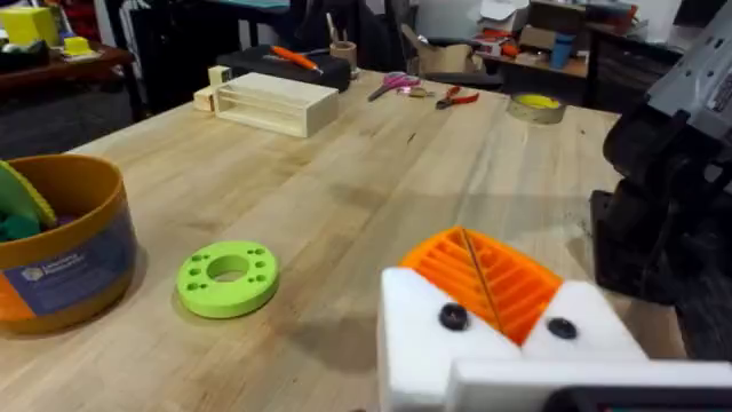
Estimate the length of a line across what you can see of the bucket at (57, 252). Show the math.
Actual size ~ 15.4 cm
Edges: (69, 155), (69, 325)
Apparent size = 325 - 155 = 170 px
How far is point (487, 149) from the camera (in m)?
0.677
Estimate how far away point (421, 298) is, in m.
0.119
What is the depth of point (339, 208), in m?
0.507
